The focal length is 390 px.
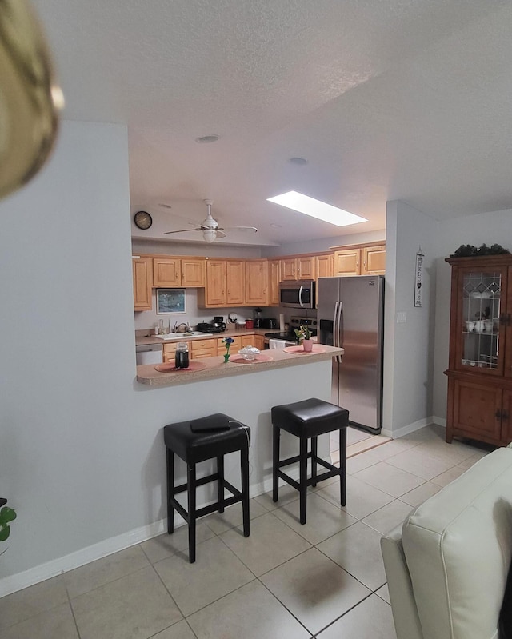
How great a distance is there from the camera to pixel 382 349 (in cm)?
386

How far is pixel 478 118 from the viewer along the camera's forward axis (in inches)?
87.4

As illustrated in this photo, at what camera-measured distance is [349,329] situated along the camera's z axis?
4090 mm

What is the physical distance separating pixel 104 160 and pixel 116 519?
2.05m

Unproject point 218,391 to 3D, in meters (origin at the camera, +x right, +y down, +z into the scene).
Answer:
(-0.26, 0.49, 2.60)

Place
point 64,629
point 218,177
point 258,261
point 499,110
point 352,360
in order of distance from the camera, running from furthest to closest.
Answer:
point 258,261 > point 352,360 > point 218,177 > point 499,110 > point 64,629

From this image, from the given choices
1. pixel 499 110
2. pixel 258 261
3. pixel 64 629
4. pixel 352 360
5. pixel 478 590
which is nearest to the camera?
pixel 478 590

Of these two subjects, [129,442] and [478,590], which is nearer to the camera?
[478,590]

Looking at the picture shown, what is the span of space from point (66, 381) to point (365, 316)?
2839 millimetres

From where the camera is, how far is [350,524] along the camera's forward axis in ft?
8.08

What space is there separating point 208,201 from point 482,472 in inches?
138

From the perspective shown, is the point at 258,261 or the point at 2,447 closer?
the point at 2,447

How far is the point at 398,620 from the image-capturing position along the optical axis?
3.98 feet

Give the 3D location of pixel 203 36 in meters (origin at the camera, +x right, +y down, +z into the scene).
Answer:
(-0.21, -1.12, 1.53)

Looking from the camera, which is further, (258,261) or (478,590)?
(258,261)

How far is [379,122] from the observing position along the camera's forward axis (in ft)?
7.63

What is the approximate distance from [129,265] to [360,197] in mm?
2382

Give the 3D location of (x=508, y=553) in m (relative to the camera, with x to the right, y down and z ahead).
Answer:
(0.78, 0.72, 1.19)

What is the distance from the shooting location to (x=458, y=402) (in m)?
3.64

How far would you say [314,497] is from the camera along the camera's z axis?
2.77 metres

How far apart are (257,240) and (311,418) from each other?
383cm

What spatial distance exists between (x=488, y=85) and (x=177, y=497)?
2.90 meters

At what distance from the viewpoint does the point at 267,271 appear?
609 centimetres
